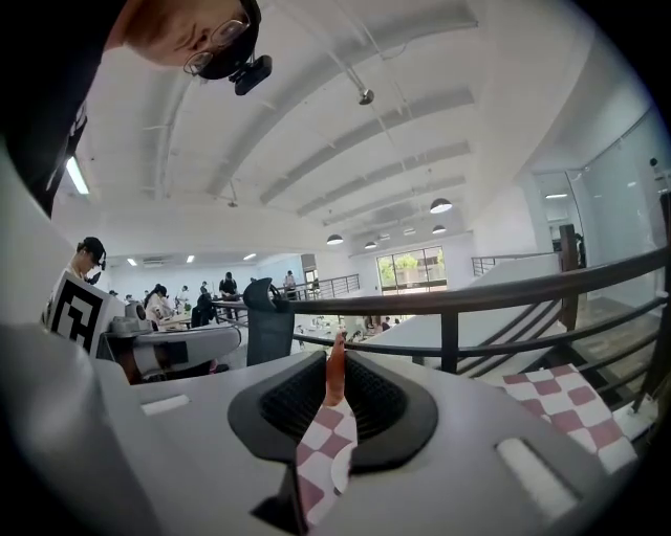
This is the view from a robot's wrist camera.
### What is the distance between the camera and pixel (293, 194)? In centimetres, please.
419.0 centimetres

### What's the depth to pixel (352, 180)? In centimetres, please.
401.6 centimetres

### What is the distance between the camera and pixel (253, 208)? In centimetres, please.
416.8 centimetres

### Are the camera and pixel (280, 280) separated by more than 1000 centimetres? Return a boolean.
False

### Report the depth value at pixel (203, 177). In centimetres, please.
245.6 centimetres

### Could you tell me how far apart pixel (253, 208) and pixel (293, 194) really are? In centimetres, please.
124.7 centimetres

